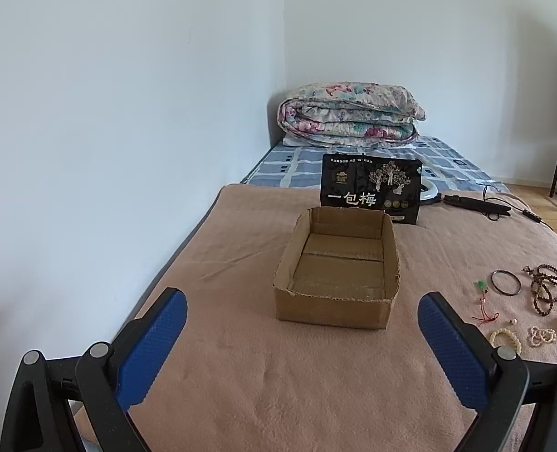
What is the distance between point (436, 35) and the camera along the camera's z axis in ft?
4.27

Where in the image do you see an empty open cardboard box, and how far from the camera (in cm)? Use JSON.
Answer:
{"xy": [337, 276], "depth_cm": 46.9}

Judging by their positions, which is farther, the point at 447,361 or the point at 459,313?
the point at 459,313

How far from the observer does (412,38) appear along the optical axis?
135.9 centimetres

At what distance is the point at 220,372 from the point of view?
0.32m

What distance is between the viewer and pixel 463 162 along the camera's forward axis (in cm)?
111.1

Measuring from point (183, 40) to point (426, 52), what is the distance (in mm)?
1639

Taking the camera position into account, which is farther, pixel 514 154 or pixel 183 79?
pixel 514 154

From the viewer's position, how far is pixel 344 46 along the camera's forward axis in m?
1.48

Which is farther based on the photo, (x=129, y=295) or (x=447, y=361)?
(x=129, y=295)

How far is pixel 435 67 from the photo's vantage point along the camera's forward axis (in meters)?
1.42

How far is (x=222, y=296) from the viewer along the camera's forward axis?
0.45 metres

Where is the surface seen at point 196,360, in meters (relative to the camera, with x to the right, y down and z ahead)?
(-0.113, 0.182, 0.338)

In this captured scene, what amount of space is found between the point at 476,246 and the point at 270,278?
452 mm

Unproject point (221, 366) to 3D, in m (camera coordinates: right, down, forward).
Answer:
(-0.078, 0.184, 0.330)

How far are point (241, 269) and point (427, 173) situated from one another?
2.775ft

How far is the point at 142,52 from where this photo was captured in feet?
1.25

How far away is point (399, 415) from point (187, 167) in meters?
0.61
